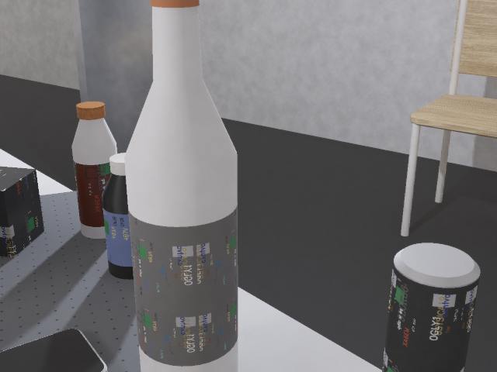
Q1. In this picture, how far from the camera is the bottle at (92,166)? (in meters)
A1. 0.68 m.

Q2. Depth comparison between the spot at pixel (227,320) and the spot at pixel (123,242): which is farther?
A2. The spot at pixel (123,242).

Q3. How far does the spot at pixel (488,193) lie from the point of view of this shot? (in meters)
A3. 2.68 m.

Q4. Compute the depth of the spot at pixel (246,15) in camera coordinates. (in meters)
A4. 3.45 m.

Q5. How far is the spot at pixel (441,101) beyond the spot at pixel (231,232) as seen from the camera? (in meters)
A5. 1.90 m.

